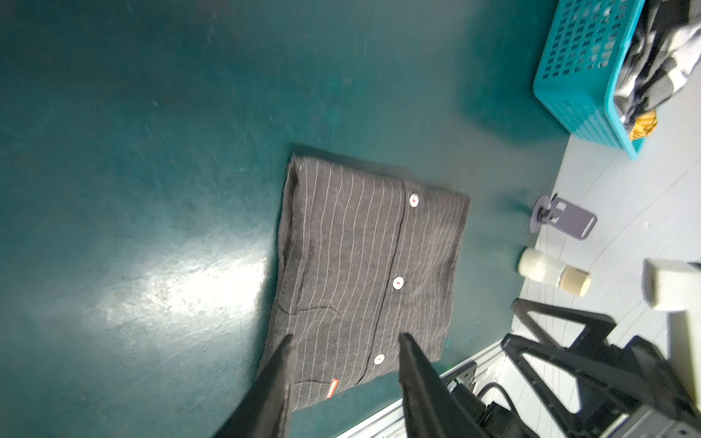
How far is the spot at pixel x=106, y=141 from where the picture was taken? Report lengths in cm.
Roughly 13.6 centimeters from the viewpoint.

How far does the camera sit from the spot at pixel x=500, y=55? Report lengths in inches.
It's 12.7 inches away.

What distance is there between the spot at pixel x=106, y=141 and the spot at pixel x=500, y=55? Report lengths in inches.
They're about 16.4 inches apart.

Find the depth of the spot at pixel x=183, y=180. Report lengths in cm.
Looks like 16.1 centimeters.

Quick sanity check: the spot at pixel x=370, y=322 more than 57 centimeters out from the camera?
no

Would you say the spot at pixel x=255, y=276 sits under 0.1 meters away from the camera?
no

